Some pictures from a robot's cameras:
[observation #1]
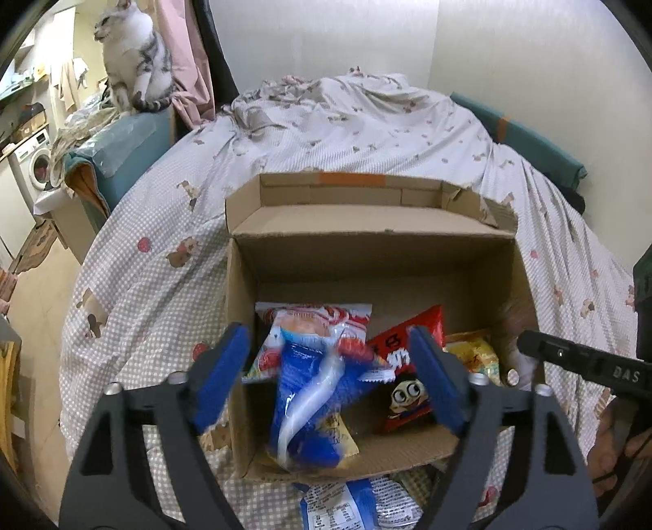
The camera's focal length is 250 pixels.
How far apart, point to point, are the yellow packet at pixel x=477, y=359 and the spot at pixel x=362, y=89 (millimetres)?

1162 millimetres

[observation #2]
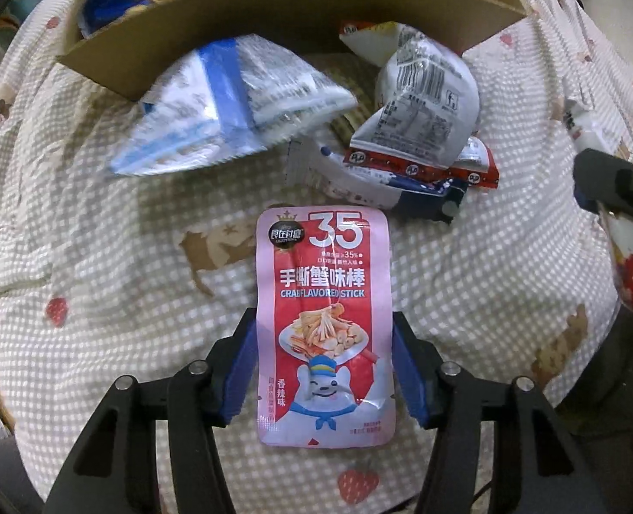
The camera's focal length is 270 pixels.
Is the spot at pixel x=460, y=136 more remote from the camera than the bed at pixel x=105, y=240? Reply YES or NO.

NO

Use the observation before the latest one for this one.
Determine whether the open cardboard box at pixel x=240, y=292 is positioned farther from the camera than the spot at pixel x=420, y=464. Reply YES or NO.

YES

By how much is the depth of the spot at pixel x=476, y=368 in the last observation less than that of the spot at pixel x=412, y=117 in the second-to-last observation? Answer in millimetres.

814 millimetres

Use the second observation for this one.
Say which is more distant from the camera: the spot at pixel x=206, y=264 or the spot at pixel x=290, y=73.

The spot at pixel x=206, y=264

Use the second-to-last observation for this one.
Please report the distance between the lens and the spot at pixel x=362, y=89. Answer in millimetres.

952 millimetres

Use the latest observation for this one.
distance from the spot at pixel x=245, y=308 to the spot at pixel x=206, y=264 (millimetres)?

29 millimetres

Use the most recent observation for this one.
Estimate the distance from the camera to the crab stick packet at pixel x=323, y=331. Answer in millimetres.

110 millimetres

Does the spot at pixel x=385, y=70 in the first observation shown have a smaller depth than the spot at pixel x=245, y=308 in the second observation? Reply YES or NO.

NO

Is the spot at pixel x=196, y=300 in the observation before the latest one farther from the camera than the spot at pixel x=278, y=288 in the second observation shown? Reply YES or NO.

YES

